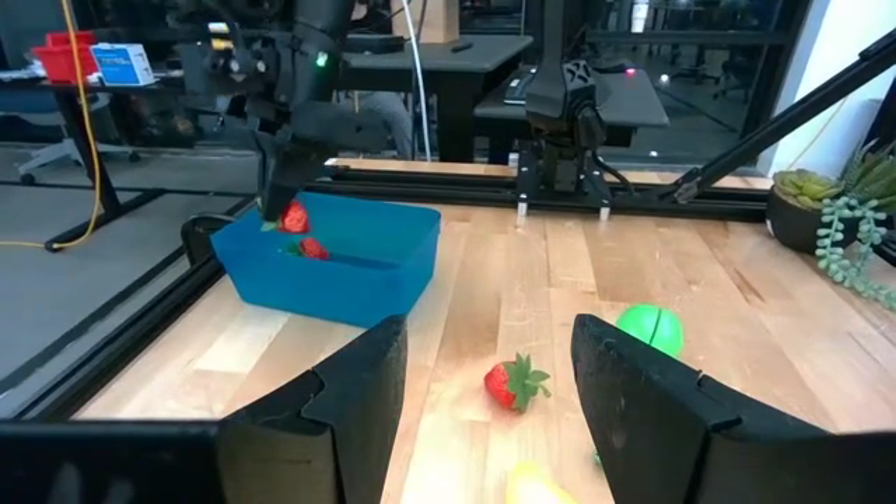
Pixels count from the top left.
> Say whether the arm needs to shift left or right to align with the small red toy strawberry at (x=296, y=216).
left
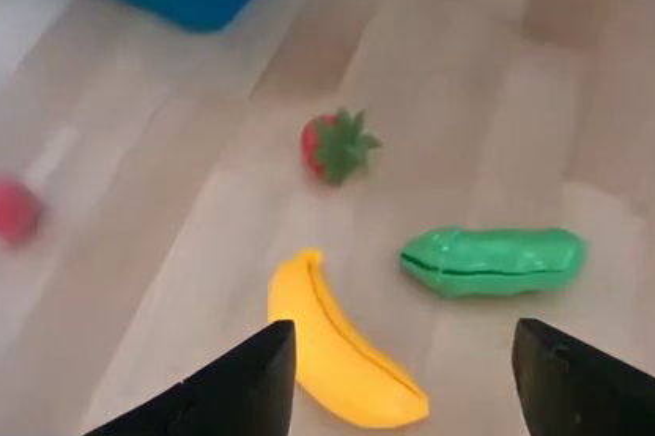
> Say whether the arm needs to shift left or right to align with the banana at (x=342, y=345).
left
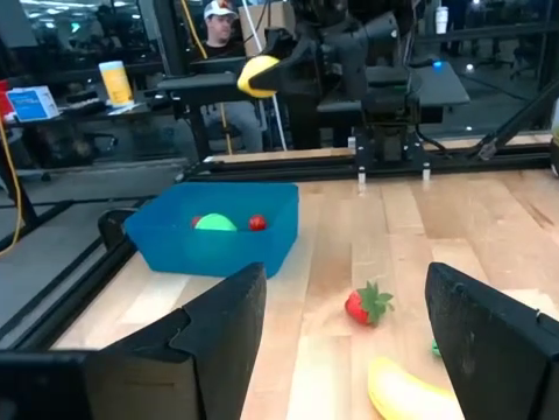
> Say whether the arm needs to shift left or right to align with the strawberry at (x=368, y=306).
right
